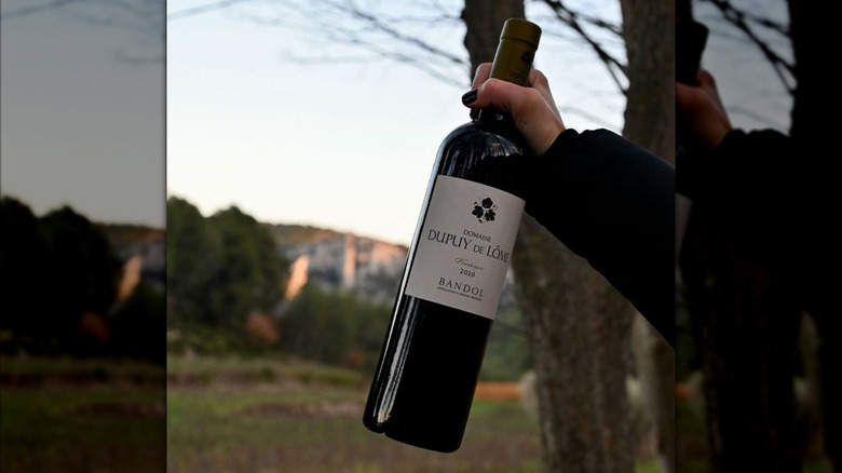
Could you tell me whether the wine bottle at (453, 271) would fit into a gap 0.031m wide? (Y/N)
N.

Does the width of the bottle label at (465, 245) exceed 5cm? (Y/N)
Y.

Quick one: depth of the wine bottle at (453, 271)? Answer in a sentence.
Seen from the camera, the wine bottle at (453, 271) lies at a depth of 91.9cm.

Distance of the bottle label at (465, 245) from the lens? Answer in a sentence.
The range from the camera to the bottle label at (465, 245) is 91.7cm.

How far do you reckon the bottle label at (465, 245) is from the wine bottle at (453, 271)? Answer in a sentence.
Taking depth into account, the bottle label at (465, 245) and the wine bottle at (453, 271) are 1.9cm apart.

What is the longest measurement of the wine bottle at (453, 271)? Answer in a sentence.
The object referred to as the wine bottle at (453, 271) is roughly 30.7cm long.

